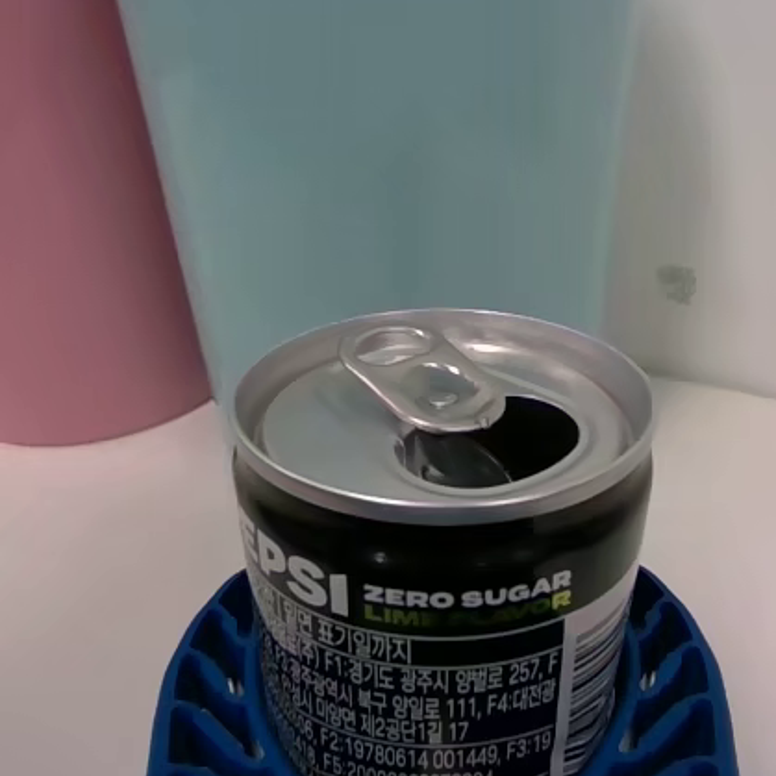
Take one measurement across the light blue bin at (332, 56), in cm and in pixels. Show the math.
Real size ~ 13.5 cm
Edges: (147, 109), (632, 15)
Size in the image = sqrt((632 - 147)**2 + (109 - 15)**2) = 494 px
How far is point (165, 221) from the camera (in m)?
0.290
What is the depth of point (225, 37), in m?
0.167
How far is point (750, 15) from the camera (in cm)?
27.0
